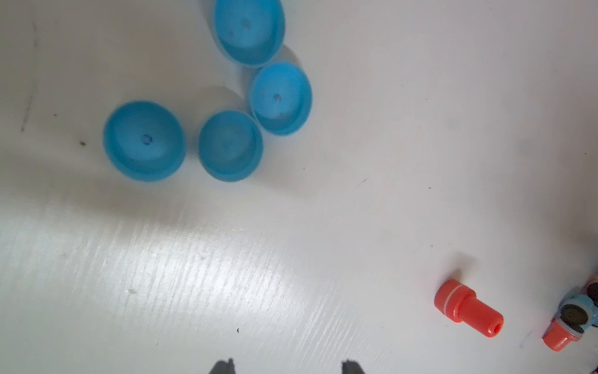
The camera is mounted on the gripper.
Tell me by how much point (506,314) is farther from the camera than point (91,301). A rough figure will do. ~17 cm.
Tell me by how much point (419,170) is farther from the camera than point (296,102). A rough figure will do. ~5 cm.
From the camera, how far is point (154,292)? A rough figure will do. ~12 cm.
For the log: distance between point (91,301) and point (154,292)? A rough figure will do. ~2 cm.
